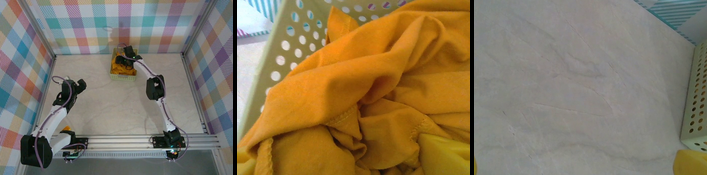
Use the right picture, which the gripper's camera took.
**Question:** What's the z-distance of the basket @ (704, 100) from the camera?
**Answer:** 35.1 centimeters

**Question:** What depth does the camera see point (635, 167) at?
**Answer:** 28.4 centimeters

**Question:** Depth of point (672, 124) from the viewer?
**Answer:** 35.5 centimeters

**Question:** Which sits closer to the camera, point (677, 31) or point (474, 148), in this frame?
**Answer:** Point (474, 148)

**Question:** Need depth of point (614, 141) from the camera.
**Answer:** 28.4 centimeters

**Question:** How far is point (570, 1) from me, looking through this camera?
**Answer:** 35.6 centimeters

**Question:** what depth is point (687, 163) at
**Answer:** 9.1 centimeters

